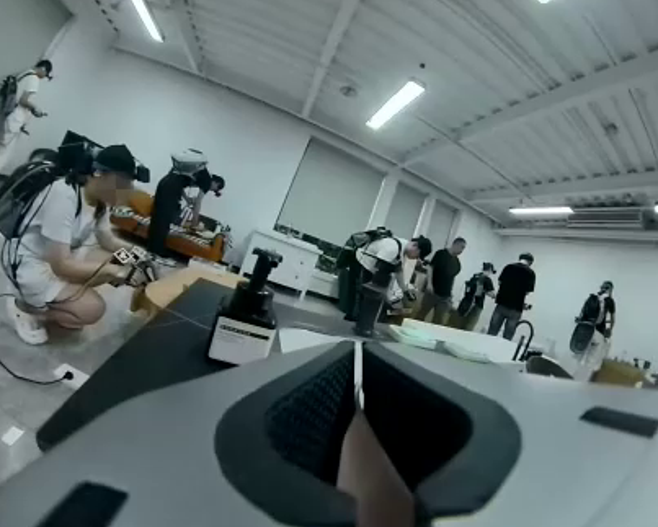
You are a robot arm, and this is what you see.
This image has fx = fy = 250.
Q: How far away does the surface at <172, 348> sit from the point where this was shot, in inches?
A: 10.4 in
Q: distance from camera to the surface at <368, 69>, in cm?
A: 217.1 cm
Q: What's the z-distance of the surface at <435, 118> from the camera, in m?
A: 2.603 m
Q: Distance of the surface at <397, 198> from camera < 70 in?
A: no
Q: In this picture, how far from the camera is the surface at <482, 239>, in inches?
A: 179.7 in
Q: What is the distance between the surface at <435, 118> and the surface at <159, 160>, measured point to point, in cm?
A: 402.9 cm
